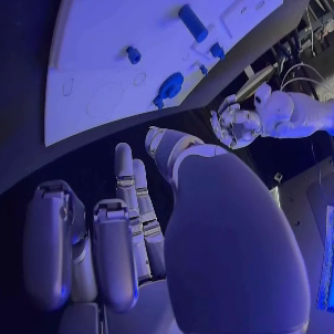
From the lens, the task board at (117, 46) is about 151 mm away.
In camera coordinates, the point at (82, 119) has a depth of 207 mm.
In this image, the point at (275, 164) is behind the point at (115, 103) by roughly 2417 mm.
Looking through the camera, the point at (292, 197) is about 2216 mm away.
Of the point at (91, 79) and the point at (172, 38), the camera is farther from the point at (172, 38).
